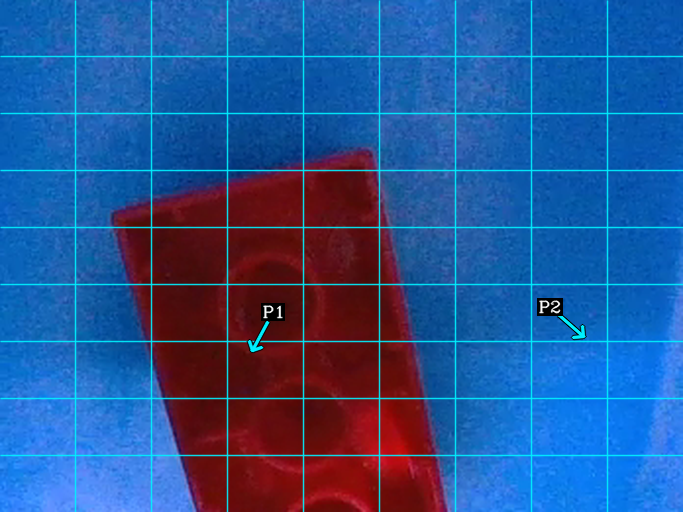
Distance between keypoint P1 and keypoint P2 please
About 5.5 centimeters
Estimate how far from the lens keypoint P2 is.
About 12.1 centimeters
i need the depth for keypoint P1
About 9.5 centimeters
